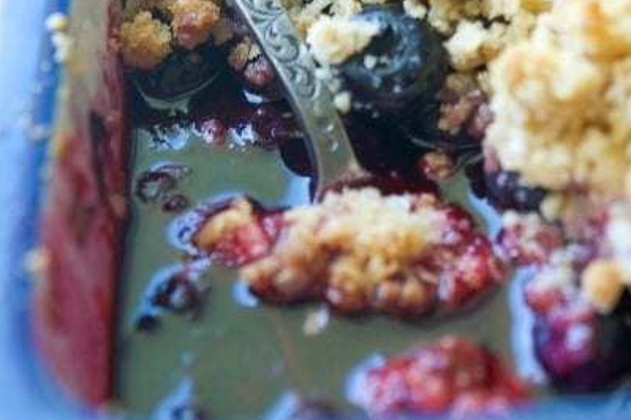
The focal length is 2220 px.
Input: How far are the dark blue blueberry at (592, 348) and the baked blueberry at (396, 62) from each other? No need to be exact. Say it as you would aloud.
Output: five centimetres
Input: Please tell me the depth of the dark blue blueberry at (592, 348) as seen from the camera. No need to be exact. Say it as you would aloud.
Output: twenty-eight centimetres
